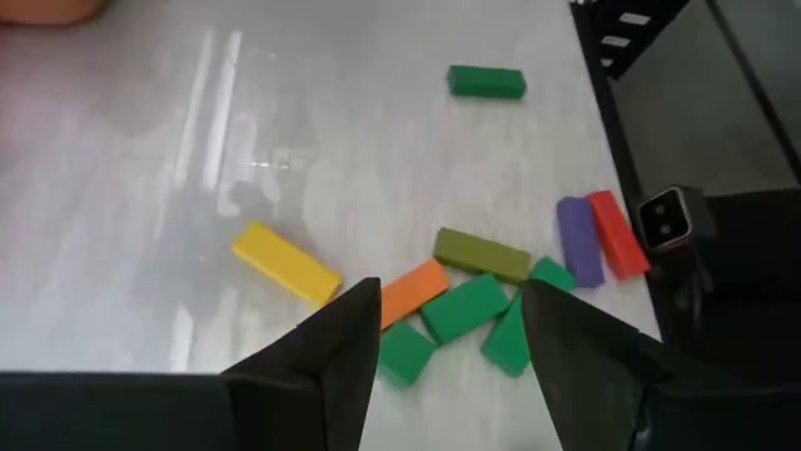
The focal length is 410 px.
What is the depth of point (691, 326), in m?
0.316
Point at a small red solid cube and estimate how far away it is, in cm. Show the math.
Pixel: (627, 261)
Opposite edges: (593, 193), (634, 274)
Span in the image = sqrt((634 - 593)^2 + (274 - 193)^2) = 91 px
Actual span: about 7.5 cm
Distance from the camera = focal length * actual span / span in the image = 410 * 7.5 / 91 = 33.8 cm
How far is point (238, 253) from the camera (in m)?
0.271
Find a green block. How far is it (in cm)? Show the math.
Pixel: (468, 252)
Opposite edges: (436, 243), (528, 270)
Span in the image = sqrt((528 - 436)^2 + (270 - 243)^2) = 96 px
Actual span: about 7.3 cm
Distance from the camera = focal length * actual span / span in the image = 410 * 7.3 / 96 = 31.2 cm
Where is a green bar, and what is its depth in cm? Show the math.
Pixel: (473, 302)
Opposite edges: (428, 327), (501, 288)
Span in the image = sqrt((501 - 428)^2 + (327 - 288)^2) = 83 px
Actual span: about 6.1 cm
Distance from the camera = focal length * actual span / span in the image = 410 * 6.1 / 83 = 30.1 cm
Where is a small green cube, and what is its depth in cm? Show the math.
Pixel: (407, 348)
Opposite edges: (386, 375), (418, 333)
Span in the image = sqrt((418 - 386)^2 + (375 - 333)^2) = 53 px
Actual span: about 3.2 cm
Distance from the camera = focal length * actual span / span in the image = 410 * 3.2 / 53 = 24.8 cm
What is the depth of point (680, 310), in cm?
32.2
